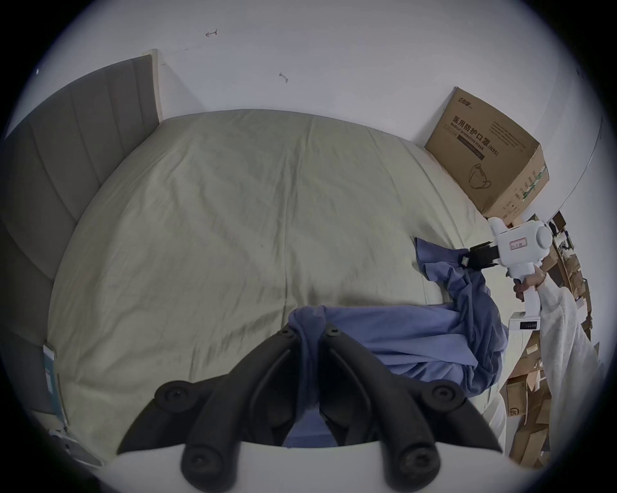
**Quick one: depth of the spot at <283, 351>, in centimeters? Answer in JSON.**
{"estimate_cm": 7.7}

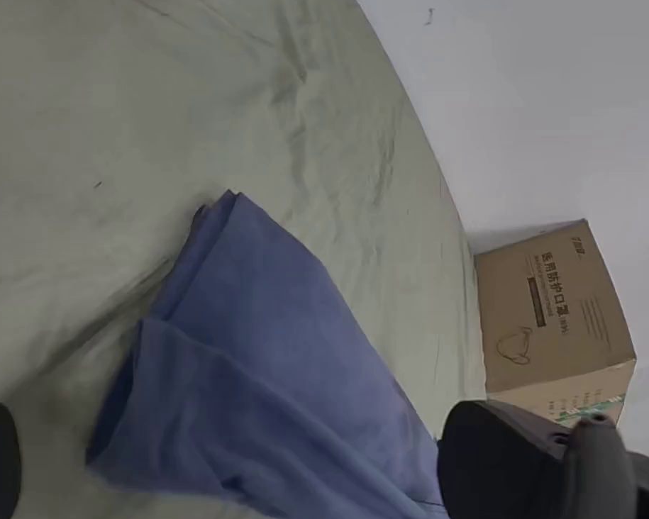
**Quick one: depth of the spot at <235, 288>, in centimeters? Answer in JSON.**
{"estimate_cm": 20.1}

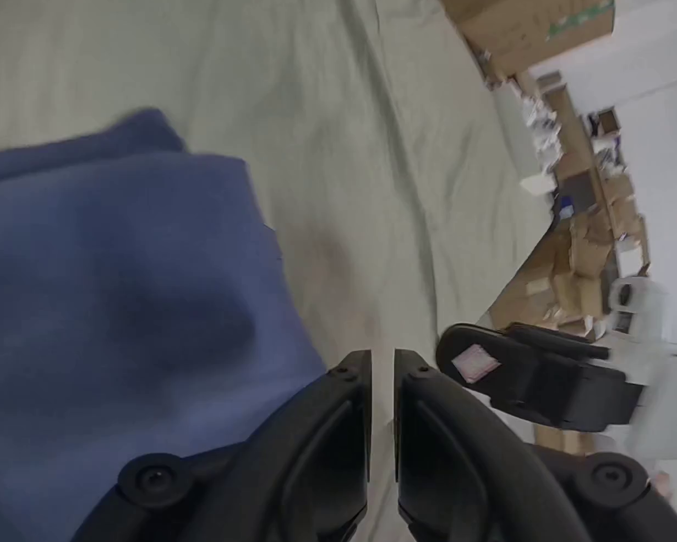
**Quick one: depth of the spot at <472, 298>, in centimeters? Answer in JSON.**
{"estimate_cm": 36.3}

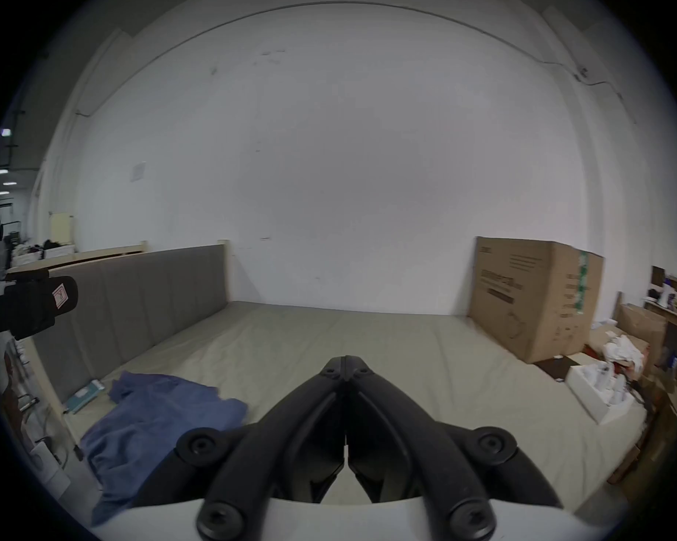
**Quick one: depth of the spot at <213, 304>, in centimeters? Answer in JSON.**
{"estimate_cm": 101.6}

